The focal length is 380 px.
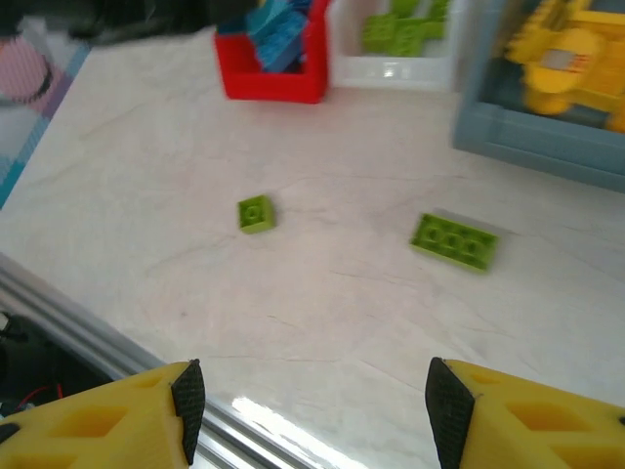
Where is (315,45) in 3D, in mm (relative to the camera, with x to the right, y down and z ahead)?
(8, -183, 367)

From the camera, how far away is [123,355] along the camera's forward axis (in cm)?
42.7

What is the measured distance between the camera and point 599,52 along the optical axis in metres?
0.304

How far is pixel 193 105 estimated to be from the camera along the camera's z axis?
19.73 inches

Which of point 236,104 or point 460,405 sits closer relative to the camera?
point 460,405

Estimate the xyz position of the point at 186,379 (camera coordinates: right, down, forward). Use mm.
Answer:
(-26, 31, 82)

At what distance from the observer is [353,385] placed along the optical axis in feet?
1.079

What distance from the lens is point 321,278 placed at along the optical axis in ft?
1.205

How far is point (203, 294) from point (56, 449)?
0.363 metres

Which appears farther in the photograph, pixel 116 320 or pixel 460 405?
pixel 116 320

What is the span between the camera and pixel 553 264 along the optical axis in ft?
0.986

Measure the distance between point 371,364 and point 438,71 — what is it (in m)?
0.265

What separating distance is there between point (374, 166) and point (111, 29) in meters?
0.264

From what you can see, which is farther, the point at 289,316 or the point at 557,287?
the point at 289,316

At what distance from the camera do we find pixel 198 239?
1.424 ft

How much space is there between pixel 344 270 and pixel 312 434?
146 mm

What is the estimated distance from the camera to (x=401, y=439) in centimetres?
30.4

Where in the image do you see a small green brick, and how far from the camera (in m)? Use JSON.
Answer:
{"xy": [256, 213], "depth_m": 0.399}

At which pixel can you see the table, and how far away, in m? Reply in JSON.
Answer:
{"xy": [322, 313], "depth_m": 0.357}

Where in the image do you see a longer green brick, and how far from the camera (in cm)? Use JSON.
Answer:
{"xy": [454, 241], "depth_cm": 31.5}
